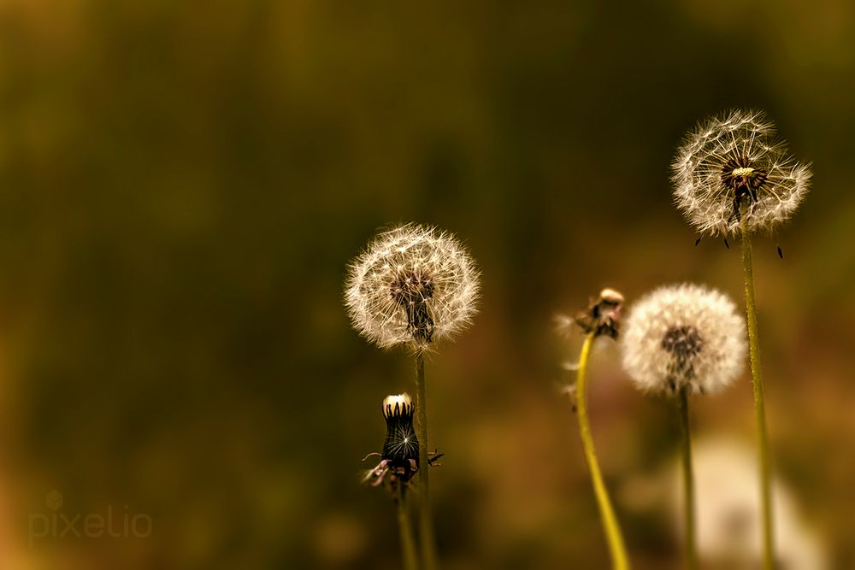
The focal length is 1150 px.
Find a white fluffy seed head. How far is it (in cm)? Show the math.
Location: (411, 287)
Edge pixels: (346, 306), (476, 270)
Apparent size = sqrt((476 - 346)**2 + (306 - 270)**2) = 135 px
True size ~ 4.4 cm
Distance from the camera = focal length * true size / apparent size = 1150 * 4.4 / 135 = 37.5 cm
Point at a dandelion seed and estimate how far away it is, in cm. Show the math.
Location: (736, 175)
Edge pixels: (673, 168), (808, 182)
Apparent size = sqrt((808 - 673)**2 + (182 - 168)**2) = 136 px
True size ~ 4.3 cm
Distance from the camera = focal length * true size / apparent size = 1150 * 4.3 / 136 = 36.4 cm
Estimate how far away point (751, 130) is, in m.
0.370
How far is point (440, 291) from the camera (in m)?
0.371
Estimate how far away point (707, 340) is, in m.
0.369
